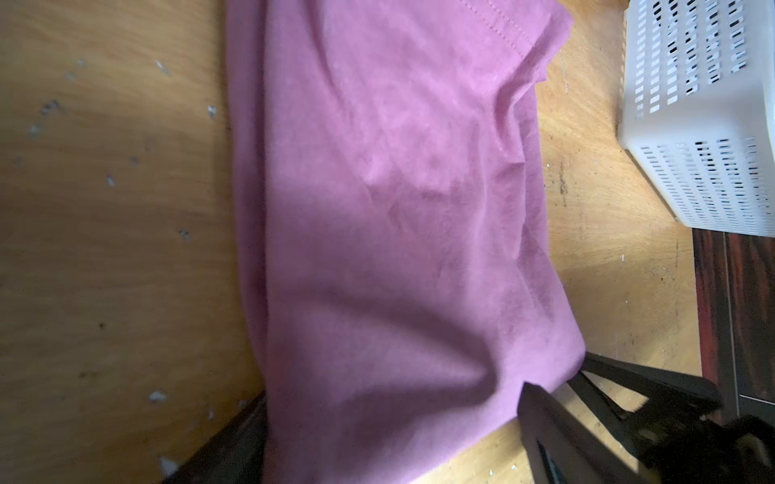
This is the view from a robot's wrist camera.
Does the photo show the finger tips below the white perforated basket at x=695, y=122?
Yes.
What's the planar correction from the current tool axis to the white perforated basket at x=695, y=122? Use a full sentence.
To center the white perforated basket at x=695, y=122 on the tool axis, the gripper moves 26.3 centimeters right and 7.0 centimeters up.
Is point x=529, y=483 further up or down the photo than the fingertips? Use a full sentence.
In the photo, point x=529, y=483 appears further down.
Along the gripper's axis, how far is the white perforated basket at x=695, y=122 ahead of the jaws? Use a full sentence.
Along the gripper's pointing direction, the white perforated basket at x=695, y=122 lies ahead of the fingertips by 19.2 centimeters.
